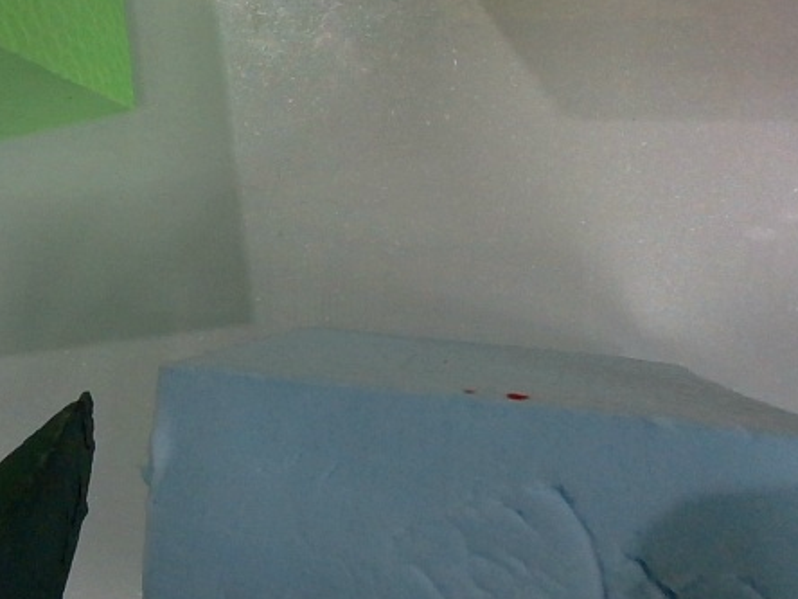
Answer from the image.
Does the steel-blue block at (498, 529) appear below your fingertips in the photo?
yes
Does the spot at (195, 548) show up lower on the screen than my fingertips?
yes
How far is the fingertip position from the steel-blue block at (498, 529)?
3.9 cm
